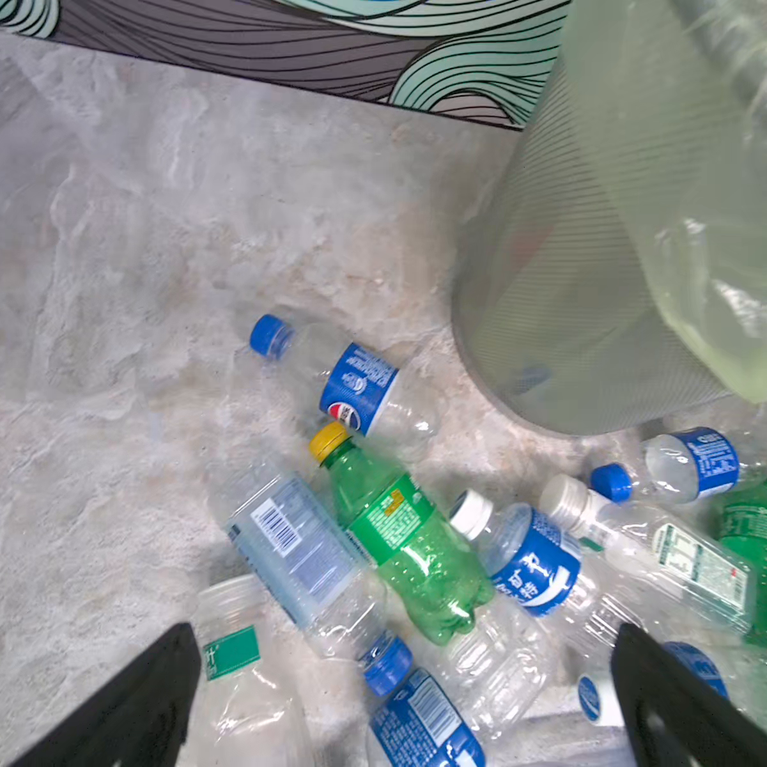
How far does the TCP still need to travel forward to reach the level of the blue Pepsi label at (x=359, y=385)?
Still 8.6 inches.

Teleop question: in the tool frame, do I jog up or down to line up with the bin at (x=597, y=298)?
For pointing at the bin at (x=597, y=298), the required vertical shift in the tool frame is up.

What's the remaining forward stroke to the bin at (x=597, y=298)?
It's 7.3 inches.

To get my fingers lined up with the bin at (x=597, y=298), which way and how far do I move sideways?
4.6 inches right to line up with the bin at (x=597, y=298).

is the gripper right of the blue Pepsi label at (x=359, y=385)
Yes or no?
Yes

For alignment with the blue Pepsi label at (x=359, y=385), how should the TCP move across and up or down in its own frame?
To line the gripper up with the blue Pepsi label at (x=359, y=385) in its own frame, it should move 1.2 inches left and 1.8 inches down.

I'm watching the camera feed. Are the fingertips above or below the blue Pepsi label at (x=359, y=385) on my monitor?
In the photo, the fingertips are below the blue Pepsi label at (x=359, y=385).

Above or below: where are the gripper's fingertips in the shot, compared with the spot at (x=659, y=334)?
In the shot, the gripper's fingertips are below the spot at (x=659, y=334).

